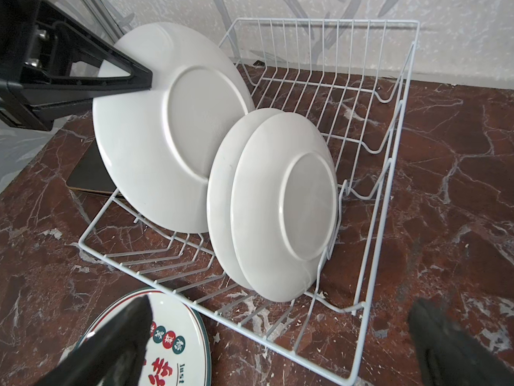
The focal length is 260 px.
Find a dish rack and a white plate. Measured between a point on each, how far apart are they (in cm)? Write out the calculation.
Dish rack: pixel (297, 59), depth ≈ 60.8 cm
White plate: pixel (161, 128), depth ≈ 21.8 cm
Difference in the image plane ≈ 24.4 cm
Depth difference = 60.8 - 21.8 = 39.0 cm
Total distance = √(difference in the image plane² + depth difference²) = √(24.4² + 39.0²) = 46.0 cm
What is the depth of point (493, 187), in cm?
36.3
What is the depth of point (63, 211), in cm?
50.3
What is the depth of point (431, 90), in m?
0.47
